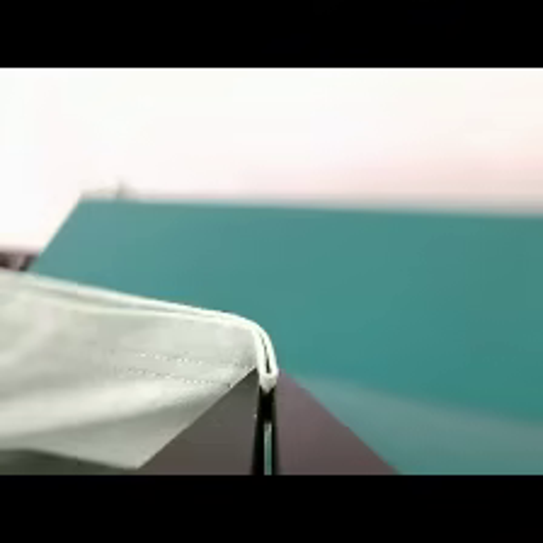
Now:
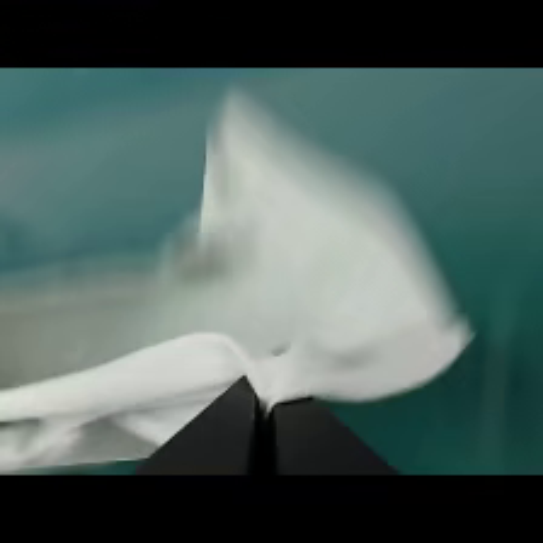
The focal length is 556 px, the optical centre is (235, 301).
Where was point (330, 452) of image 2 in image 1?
on the gripper
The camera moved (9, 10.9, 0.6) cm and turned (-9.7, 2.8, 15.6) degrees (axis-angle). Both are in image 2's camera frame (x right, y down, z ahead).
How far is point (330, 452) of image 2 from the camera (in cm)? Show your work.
Match in image 1: it moves with the camera, so can't triangulate
Depth by eye: about 11.9 cm
